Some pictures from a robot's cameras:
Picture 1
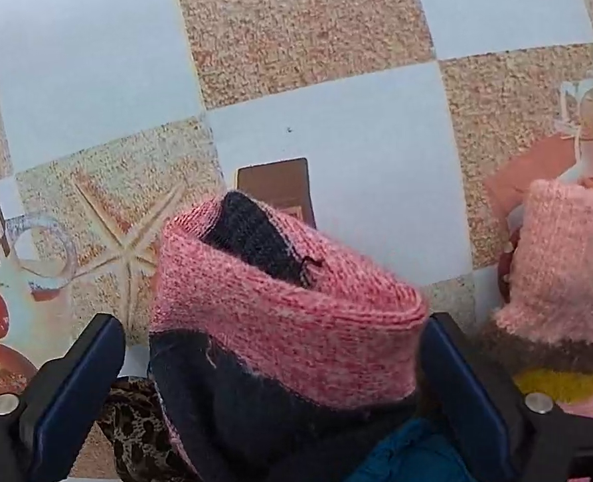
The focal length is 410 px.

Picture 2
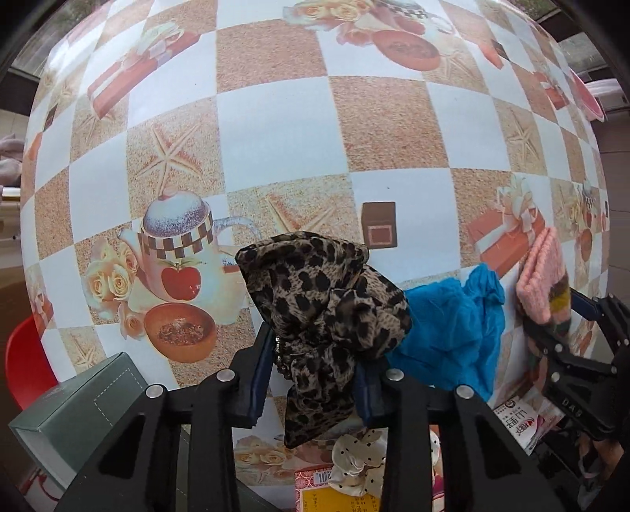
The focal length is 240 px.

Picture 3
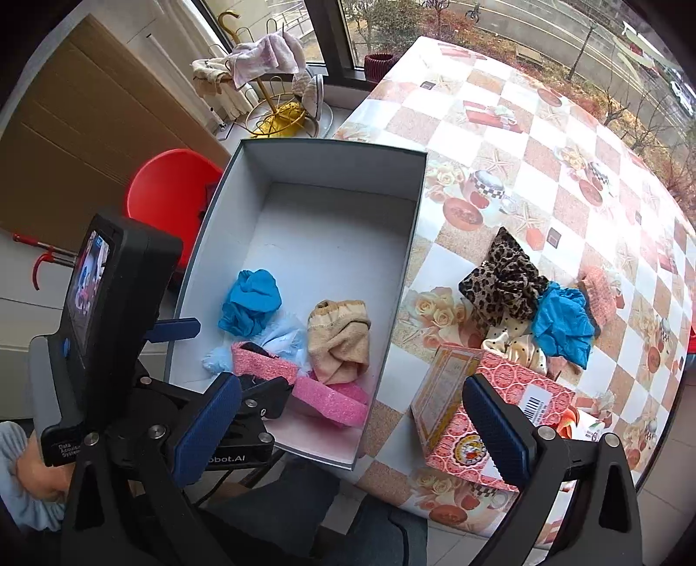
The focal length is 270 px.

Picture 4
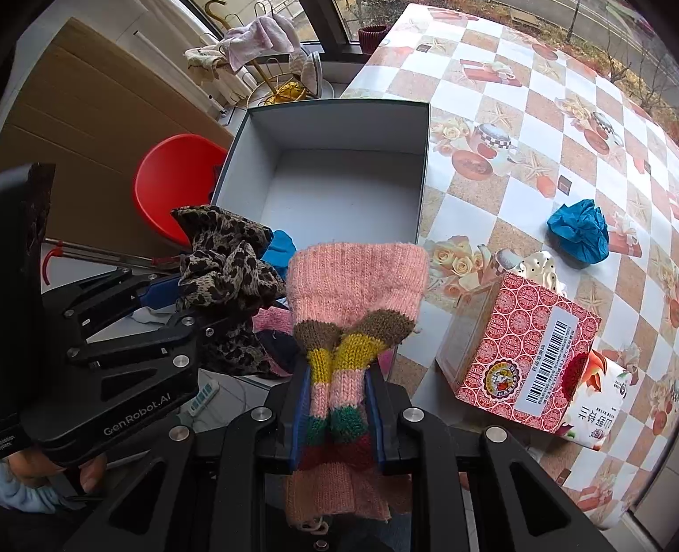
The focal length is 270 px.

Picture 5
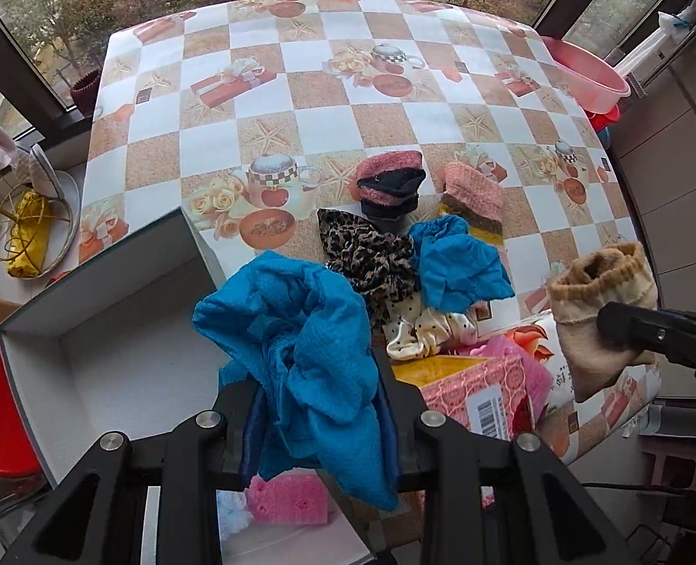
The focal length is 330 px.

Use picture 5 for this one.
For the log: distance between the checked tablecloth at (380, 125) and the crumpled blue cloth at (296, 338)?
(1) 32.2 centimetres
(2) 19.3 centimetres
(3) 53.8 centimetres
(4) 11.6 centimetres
1
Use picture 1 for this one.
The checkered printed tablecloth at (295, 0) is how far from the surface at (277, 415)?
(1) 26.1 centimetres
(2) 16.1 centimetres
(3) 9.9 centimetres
3
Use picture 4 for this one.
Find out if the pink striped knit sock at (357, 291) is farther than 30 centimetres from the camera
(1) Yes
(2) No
2
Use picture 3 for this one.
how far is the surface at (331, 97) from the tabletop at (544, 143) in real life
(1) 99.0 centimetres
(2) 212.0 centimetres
1
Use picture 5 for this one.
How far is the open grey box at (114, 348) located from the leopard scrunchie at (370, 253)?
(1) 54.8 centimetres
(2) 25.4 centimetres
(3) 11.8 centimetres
2
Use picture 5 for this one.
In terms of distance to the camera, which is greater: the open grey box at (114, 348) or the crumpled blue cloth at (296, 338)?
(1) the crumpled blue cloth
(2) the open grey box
2
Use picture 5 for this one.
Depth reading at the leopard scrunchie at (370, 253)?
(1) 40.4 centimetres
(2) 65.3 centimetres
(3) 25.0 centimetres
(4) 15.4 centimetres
3
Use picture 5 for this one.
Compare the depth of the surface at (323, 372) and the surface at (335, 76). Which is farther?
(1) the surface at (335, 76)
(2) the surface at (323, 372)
1
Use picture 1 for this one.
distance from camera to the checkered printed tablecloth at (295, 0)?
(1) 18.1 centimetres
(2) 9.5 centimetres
2
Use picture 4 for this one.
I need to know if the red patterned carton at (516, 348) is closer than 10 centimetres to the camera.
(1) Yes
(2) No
2
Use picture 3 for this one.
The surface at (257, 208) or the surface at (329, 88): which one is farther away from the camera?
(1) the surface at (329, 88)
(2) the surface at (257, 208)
1
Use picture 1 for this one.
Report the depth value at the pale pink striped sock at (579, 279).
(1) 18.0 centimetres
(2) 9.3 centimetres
2
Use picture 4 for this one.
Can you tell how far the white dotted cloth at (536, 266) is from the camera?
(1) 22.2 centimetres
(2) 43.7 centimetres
1
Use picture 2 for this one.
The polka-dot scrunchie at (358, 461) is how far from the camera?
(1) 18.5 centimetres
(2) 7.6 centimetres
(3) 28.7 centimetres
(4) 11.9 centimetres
4
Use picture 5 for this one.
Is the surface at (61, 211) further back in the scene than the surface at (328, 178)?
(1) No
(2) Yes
2
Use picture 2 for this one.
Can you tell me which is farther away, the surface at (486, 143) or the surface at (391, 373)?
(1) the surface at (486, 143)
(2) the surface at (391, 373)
1
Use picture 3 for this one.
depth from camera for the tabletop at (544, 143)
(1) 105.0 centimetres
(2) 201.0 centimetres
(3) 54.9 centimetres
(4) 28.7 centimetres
4
